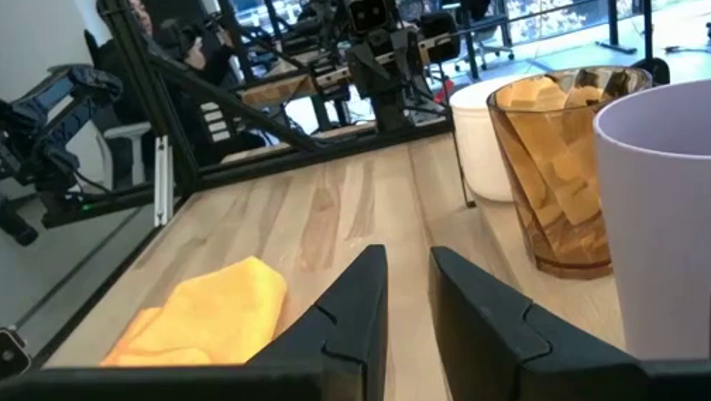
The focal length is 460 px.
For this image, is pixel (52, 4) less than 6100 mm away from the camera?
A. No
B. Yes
B
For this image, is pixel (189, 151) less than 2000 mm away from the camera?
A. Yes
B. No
A
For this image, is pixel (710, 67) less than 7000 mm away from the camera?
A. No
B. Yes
B
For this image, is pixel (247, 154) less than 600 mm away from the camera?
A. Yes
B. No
B
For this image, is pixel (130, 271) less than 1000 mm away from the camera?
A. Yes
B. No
A
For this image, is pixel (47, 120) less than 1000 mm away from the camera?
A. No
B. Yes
B
